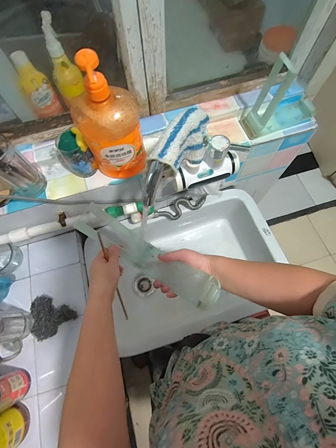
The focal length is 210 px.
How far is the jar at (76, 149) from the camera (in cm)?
49.6
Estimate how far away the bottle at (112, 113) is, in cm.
42.5
